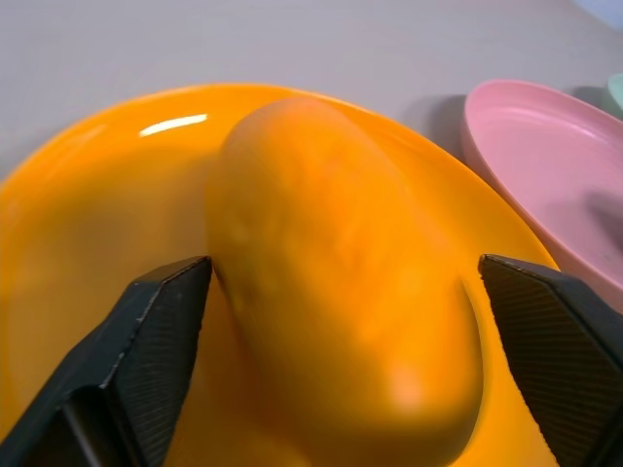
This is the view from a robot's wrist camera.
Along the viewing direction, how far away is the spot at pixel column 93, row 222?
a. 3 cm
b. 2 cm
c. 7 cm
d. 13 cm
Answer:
d. 13 cm
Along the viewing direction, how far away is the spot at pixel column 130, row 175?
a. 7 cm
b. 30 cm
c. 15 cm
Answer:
c. 15 cm
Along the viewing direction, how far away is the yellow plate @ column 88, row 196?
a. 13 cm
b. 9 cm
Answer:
a. 13 cm
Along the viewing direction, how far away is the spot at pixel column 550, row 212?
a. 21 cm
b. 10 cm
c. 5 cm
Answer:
a. 21 cm
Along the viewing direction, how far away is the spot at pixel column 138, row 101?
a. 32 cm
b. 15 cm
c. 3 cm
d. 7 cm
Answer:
b. 15 cm
